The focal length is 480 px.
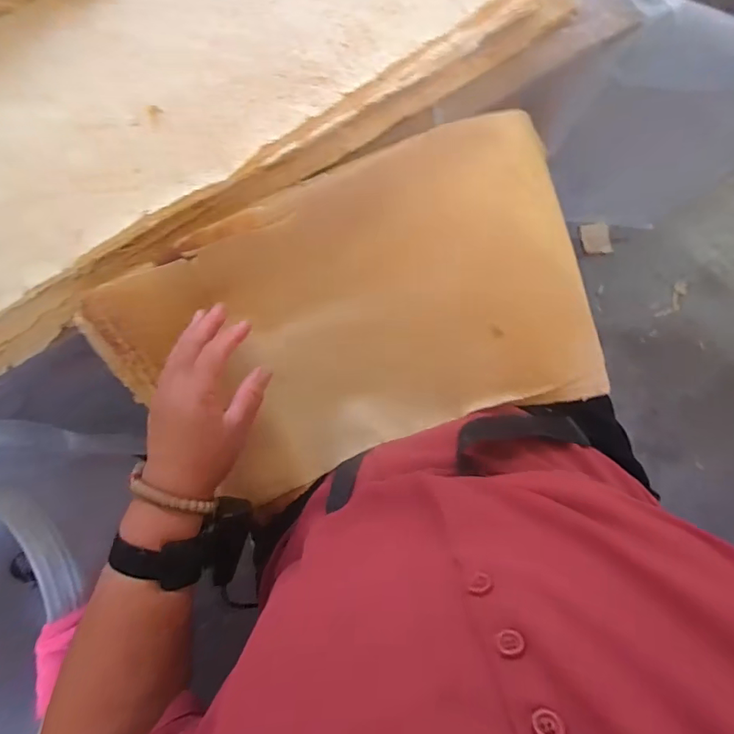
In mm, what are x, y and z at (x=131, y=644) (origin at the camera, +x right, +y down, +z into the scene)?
(-174, 206, 352)

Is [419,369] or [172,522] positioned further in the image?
[419,369]

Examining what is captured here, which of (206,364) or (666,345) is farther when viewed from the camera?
(666,345)

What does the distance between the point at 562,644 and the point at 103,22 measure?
2.070ft

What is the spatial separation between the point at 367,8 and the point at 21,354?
470 mm

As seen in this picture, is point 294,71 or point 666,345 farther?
point 666,345

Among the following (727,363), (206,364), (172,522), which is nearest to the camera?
(172,522)

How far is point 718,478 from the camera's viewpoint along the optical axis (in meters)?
0.856

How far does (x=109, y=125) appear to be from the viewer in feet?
1.489

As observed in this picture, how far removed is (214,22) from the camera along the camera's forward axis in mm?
448

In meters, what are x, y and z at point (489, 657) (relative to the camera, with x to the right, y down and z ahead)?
(0.057, 0.134, 0.220)

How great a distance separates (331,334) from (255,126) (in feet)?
0.674

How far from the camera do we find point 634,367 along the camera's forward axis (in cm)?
91.4

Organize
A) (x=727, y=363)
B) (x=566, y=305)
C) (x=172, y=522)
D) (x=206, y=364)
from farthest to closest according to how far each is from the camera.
(x=727, y=363)
(x=566, y=305)
(x=206, y=364)
(x=172, y=522)

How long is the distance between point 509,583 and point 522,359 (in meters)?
0.247

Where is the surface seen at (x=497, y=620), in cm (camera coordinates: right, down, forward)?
(6.4, 12.4, 23.3)

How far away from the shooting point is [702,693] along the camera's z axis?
0.186 m

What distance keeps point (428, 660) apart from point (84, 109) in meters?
0.544

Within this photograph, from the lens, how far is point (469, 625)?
0.770ft

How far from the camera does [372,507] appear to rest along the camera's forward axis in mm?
356

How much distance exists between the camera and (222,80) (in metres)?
0.444

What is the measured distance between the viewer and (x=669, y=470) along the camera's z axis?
885mm

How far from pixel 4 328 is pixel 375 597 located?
0.445 meters
